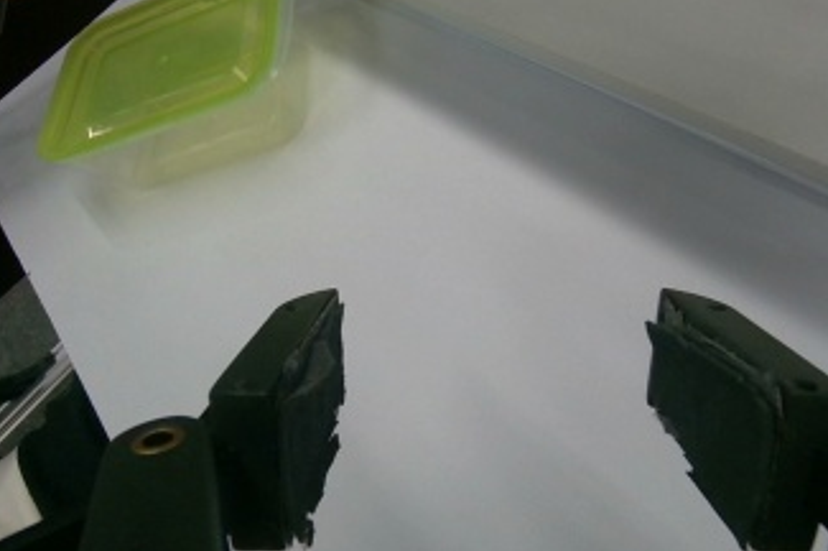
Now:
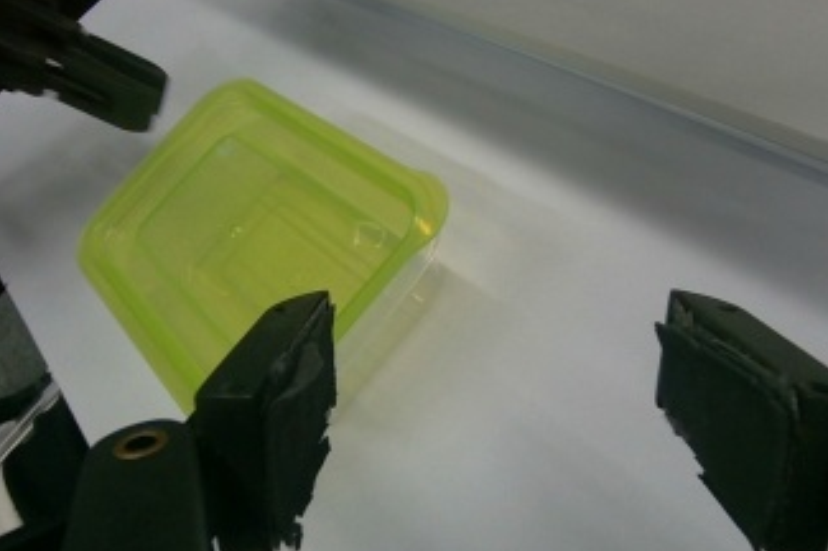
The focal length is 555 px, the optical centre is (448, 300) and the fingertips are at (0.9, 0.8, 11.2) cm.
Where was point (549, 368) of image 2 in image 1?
[541, 372]
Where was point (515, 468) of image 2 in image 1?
[506, 469]
